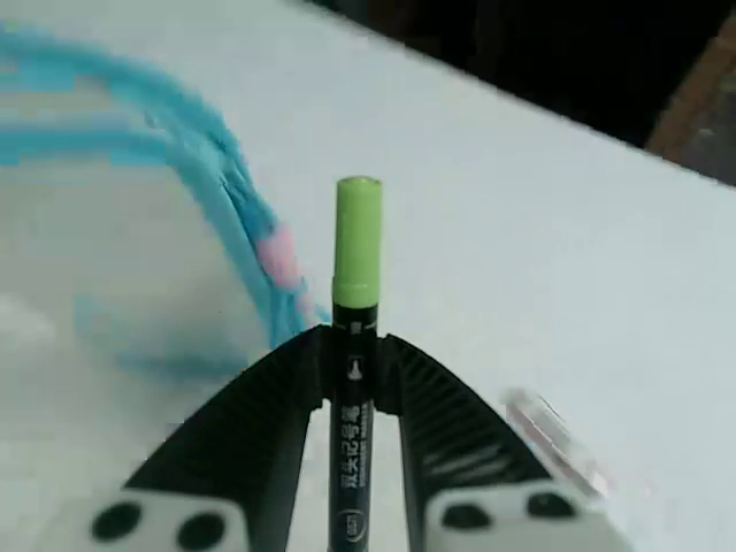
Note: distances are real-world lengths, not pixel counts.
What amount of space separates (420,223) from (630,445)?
0.631 ft

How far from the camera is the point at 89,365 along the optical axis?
0.316m

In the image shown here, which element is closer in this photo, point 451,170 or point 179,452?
point 179,452

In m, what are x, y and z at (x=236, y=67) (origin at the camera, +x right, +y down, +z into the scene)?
(-0.119, -0.176, 0.437)

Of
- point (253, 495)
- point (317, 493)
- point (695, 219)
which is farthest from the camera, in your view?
point (695, 219)

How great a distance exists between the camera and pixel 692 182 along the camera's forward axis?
0.404m

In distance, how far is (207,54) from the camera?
443 millimetres

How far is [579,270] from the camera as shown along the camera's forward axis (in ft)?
1.178

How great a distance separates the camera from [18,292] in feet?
1.106

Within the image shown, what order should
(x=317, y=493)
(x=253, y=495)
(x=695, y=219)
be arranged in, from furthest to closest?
(x=695, y=219) → (x=317, y=493) → (x=253, y=495)

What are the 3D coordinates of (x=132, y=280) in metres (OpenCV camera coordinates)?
(-0.162, 0.003, 0.344)

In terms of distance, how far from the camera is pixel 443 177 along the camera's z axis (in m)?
0.393

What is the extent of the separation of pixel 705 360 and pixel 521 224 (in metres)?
0.145

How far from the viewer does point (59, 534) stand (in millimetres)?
71

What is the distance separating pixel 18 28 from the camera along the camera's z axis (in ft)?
1.517

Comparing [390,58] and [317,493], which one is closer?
[317,493]

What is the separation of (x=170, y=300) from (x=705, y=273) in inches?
14.33

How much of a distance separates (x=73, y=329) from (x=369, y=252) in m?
0.275

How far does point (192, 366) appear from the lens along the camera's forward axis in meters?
0.317

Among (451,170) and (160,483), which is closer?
(160,483)

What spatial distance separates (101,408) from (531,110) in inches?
15.07

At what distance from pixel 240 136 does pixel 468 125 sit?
7.12 inches

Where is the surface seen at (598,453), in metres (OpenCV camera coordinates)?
(0.126, 0.101, 0.297)
